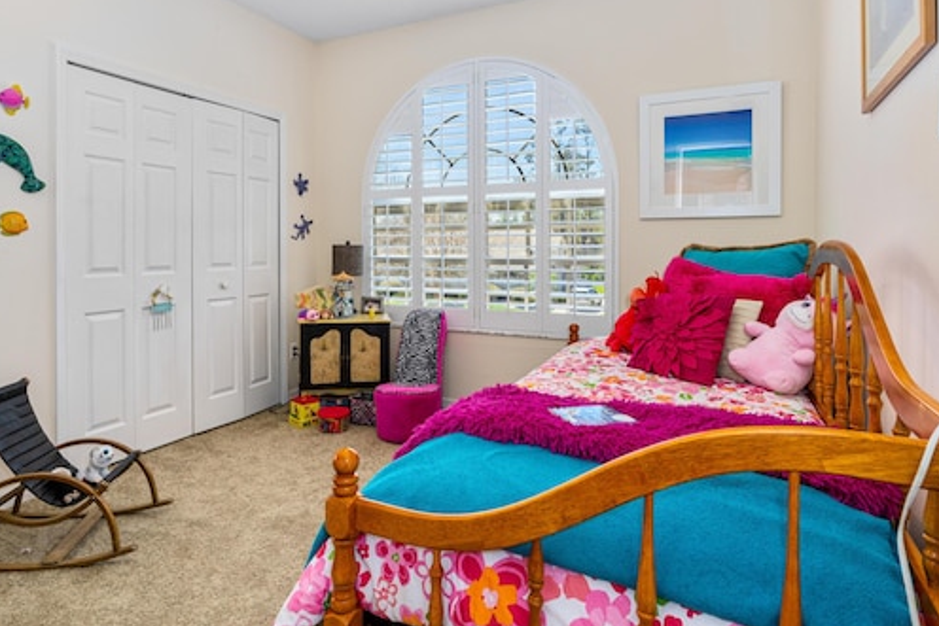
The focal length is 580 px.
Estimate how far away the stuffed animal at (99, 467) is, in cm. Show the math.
Edge pixels: (110, 445), (87, 482)
True size ≈ 18.7 cm
Apparent size = √((110 − 87)² + (482 − 445)²) = 44 px
Distance = focal length × true size ÷ apparent size = 580 × 18.7 ÷ 44 = 246.5 cm
